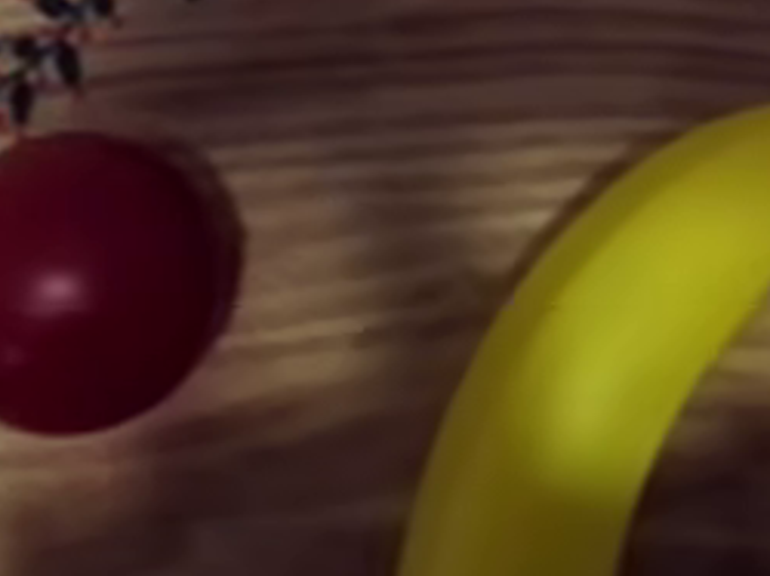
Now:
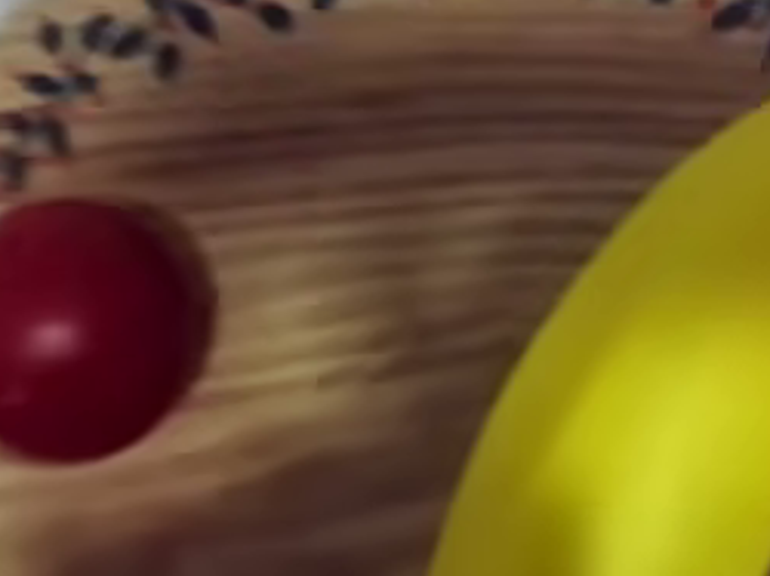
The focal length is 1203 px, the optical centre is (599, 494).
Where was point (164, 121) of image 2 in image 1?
[186, 47]
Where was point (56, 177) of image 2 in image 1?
[65, 108]
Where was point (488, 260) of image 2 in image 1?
[549, 207]
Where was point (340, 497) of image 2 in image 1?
[377, 470]
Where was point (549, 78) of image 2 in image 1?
[622, 6]
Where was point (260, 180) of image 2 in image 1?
[293, 113]
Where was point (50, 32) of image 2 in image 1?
out of view
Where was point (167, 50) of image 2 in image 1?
out of view
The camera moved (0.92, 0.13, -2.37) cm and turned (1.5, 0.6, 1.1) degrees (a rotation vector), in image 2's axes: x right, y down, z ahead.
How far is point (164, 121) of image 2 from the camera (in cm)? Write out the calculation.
Match in image 1: (186, 47)
Lens distortion: too large to triangulate
Depth ≈ 20.8 cm
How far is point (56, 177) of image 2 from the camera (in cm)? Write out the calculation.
Match in image 1: (65, 108)
Lens distortion: too large to triangulate
Depth ≈ 20.8 cm
